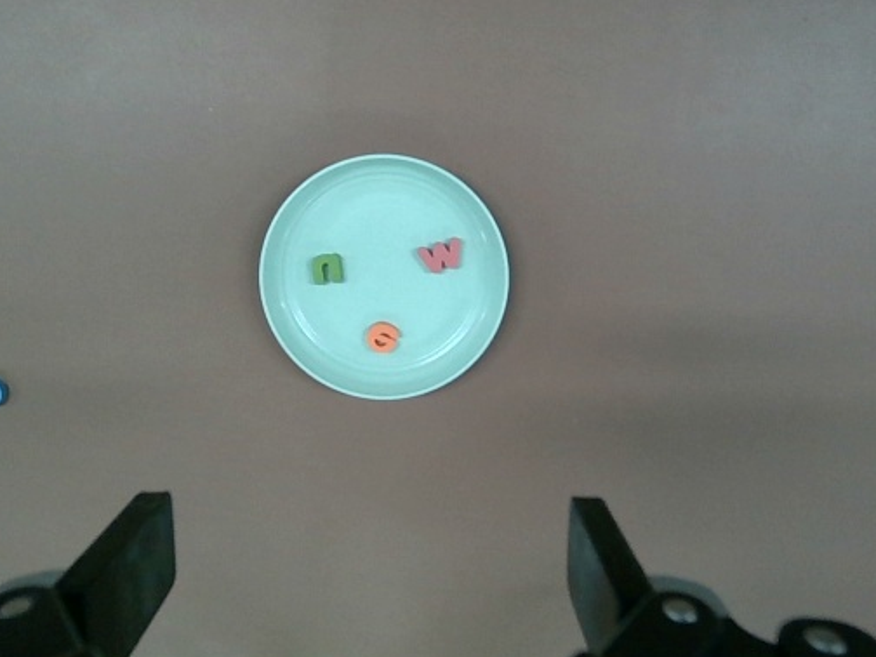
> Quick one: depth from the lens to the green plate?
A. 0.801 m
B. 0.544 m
B
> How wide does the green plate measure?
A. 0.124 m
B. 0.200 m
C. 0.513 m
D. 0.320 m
B
